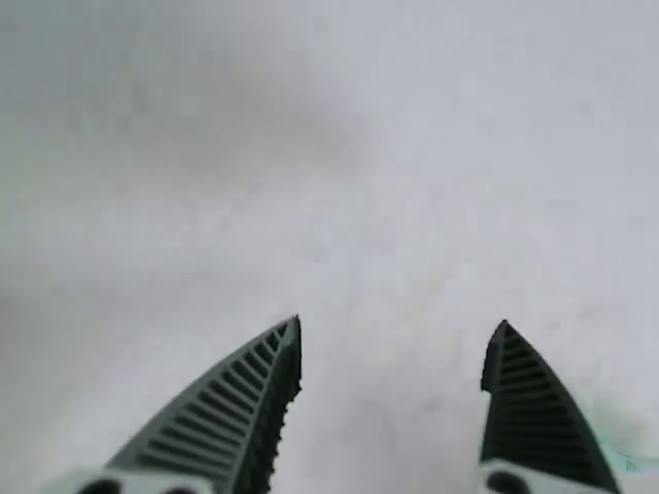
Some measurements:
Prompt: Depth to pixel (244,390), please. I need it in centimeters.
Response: 10.2 cm.

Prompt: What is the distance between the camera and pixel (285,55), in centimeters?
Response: 15.1 cm.

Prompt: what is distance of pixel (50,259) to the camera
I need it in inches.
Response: 6.0 in.

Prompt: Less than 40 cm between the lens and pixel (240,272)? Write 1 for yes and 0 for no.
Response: 1

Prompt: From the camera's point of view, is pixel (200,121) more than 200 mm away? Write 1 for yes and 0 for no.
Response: 0

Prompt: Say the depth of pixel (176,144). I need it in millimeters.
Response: 152 mm.

